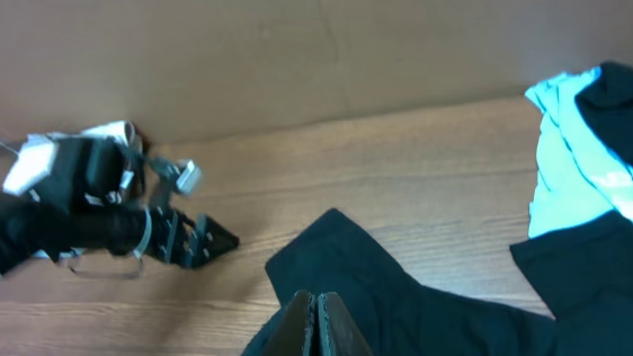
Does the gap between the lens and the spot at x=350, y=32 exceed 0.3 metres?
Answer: Yes.
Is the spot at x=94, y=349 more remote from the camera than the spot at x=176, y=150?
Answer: No.
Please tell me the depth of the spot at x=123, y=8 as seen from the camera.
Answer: 0.566 metres.
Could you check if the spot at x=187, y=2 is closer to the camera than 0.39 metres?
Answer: No.
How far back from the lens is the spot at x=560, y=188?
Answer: 0.550 metres.
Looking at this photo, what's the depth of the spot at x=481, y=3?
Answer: 0.550 metres.
